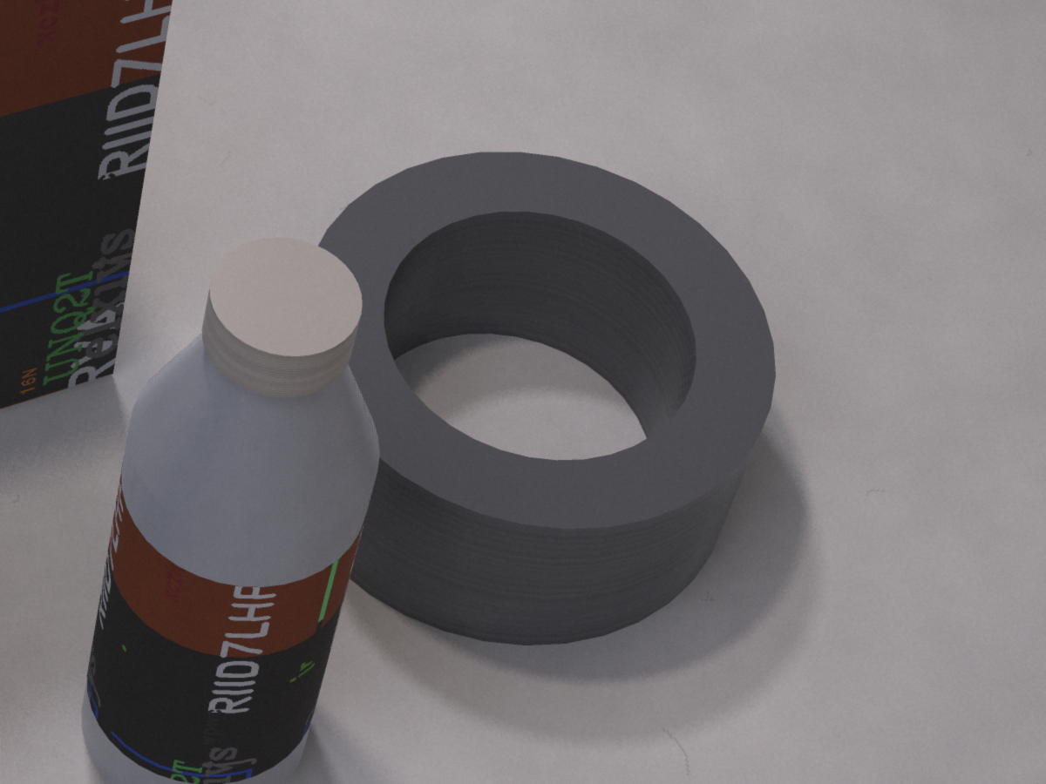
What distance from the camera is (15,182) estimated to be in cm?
76.2

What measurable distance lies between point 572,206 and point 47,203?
13.7 cm

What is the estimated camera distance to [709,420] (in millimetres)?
807

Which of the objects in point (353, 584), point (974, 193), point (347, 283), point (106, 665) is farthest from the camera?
point (974, 193)

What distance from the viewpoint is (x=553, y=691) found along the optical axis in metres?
0.810

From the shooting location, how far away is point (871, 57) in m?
0.964

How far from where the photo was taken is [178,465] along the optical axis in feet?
2.245

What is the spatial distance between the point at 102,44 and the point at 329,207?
15.8cm

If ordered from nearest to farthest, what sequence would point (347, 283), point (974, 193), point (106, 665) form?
point (347, 283)
point (106, 665)
point (974, 193)

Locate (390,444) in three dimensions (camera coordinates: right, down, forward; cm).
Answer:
(-3.0, 1.2, 78.5)

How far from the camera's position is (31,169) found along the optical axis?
2.499ft

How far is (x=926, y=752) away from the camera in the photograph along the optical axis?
0.820m

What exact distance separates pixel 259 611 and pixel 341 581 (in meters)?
0.022

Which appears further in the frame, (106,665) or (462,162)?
(462,162)

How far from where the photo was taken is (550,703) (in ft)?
2.649

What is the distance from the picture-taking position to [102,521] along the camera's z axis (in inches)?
32.09

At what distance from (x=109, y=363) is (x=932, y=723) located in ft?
0.717

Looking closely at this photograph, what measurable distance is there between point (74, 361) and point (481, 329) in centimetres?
10.8

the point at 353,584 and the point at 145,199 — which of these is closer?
the point at 353,584

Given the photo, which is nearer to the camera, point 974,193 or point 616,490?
point 616,490

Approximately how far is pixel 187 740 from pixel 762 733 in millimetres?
147

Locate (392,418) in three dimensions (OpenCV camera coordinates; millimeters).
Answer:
(-30, 6, 790)

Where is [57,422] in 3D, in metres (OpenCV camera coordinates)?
(-0.113, 0.007, 0.831)
